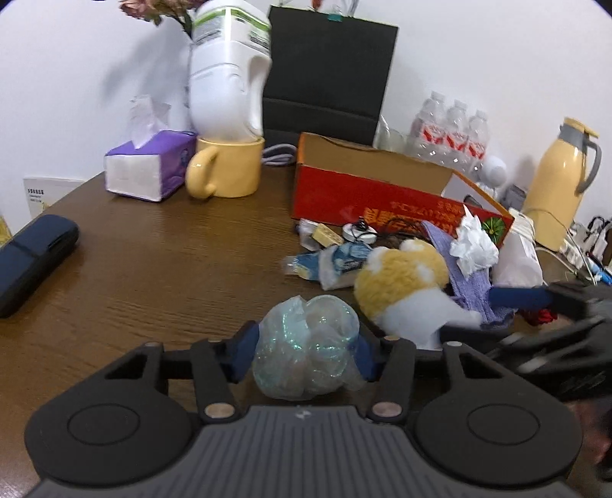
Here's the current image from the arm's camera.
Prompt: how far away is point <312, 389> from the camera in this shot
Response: about 0.120 m

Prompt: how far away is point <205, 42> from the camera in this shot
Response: about 0.272 m

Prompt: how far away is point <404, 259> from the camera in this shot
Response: about 0.204 m

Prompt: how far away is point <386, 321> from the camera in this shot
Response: about 0.186 m

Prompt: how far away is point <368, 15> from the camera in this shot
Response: about 0.456 m

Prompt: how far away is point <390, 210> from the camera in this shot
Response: about 0.342 m

